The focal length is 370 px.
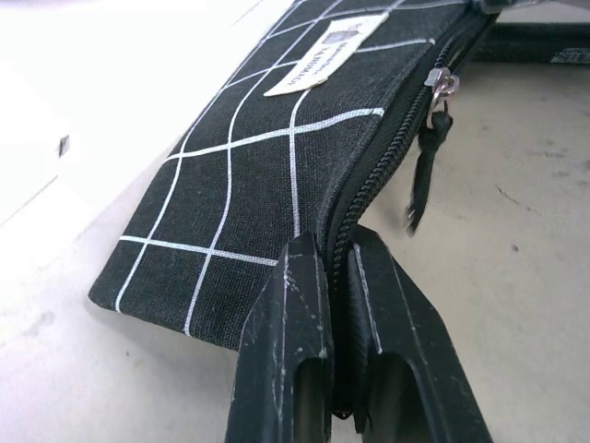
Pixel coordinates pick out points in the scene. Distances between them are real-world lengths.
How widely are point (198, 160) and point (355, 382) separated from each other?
0.123 m

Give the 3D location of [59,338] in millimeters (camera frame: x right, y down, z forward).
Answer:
(-94, 46, 143)

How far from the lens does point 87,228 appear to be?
174 mm

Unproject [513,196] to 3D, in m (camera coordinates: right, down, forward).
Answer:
(0.090, -0.011, 0.149)

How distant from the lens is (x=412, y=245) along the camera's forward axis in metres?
0.143

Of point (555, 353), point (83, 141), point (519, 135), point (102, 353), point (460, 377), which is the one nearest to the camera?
point (460, 377)

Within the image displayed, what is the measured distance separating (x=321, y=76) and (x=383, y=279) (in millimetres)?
94

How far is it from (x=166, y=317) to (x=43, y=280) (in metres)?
0.078

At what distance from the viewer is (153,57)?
0.253m

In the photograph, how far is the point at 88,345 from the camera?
0.140 metres

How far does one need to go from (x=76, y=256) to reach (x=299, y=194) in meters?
0.117

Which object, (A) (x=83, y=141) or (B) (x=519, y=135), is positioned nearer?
(B) (x=519, y=135)

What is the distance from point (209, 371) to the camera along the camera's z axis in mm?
127

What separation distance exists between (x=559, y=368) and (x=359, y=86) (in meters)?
0.109

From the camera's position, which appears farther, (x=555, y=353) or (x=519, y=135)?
(x=519, y=135)

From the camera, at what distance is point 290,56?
0.552 feet

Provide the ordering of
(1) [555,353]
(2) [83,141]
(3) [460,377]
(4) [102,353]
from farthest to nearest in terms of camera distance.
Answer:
(2) [83,141] > (4) [102,353] > (1) [555,353] > (3) [460,377]

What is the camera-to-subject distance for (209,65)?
237 millimetres

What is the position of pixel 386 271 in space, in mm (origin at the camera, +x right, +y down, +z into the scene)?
(18, 9, 70)

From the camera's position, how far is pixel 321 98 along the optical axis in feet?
0.412

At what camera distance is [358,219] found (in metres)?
0.082

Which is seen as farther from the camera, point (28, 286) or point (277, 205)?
point (28, 286)
